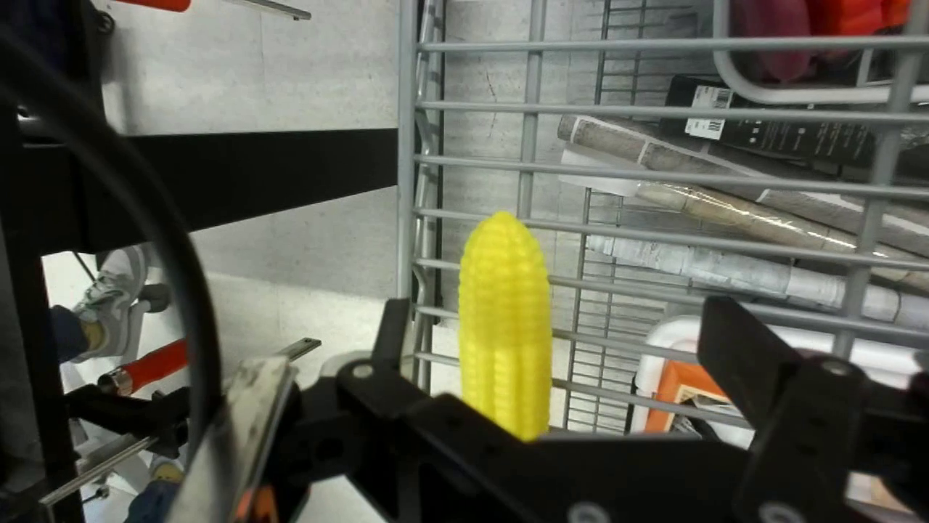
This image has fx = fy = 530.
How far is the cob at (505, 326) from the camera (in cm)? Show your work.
Real span ≈ 3.1 cm
Opposite edges: (459, 326), (551, 326)
Apparent span = 551 - 459 = 92 px
Distance = focal length · real span / apparent span = 530 · 3.1 / 92 = 17.9 cm
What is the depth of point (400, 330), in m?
0.134
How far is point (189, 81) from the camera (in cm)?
108.8
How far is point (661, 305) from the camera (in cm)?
80.8
